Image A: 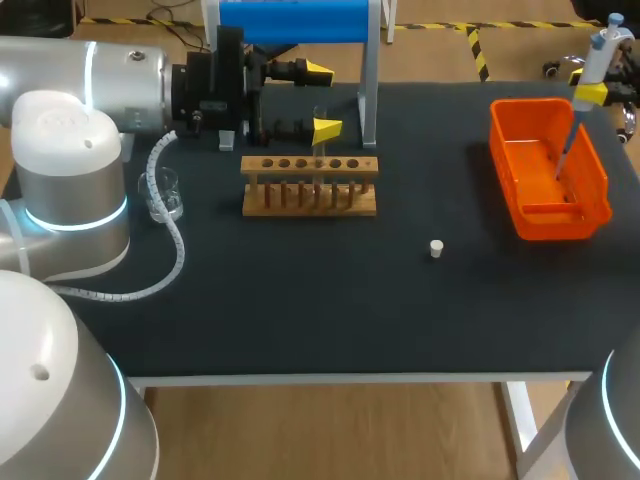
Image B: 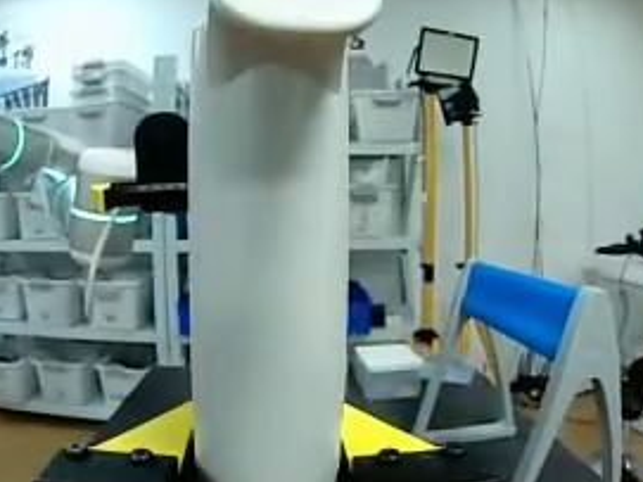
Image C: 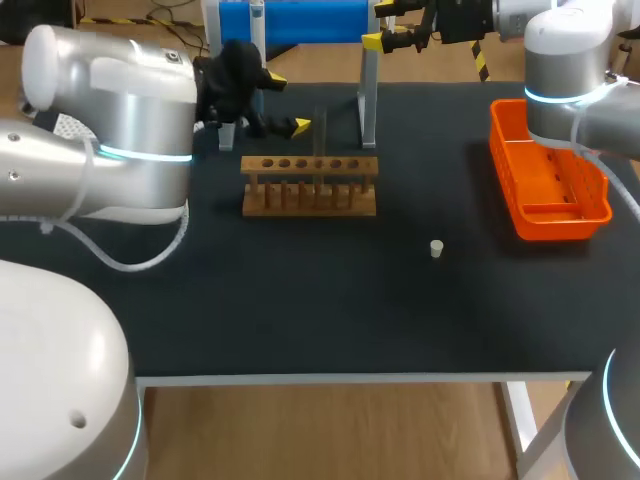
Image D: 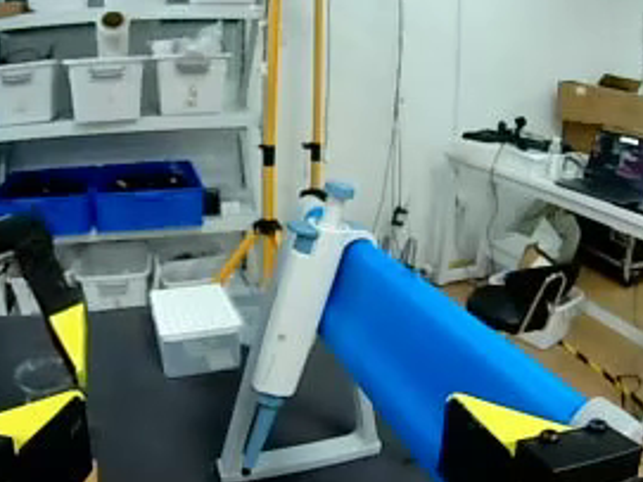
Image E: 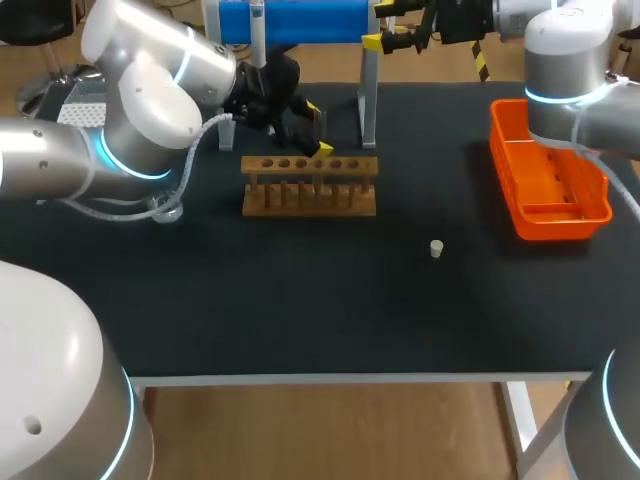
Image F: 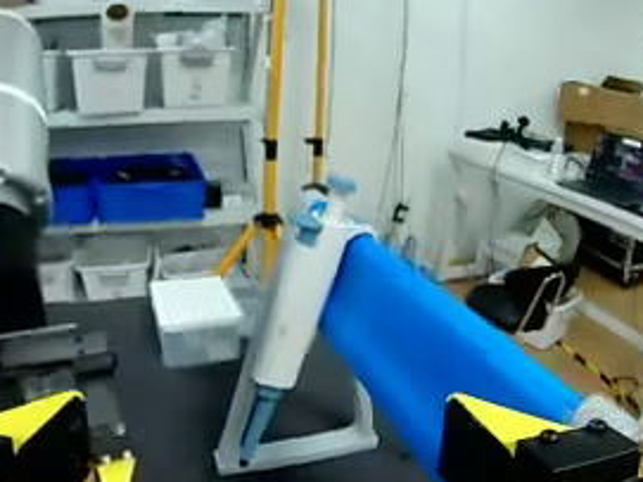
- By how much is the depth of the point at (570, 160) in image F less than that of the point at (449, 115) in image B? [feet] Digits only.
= 1.2
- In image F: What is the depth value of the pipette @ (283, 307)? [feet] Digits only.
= 1.0
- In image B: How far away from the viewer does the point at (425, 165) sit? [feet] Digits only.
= 6.9
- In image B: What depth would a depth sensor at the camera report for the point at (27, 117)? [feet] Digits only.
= 6.8
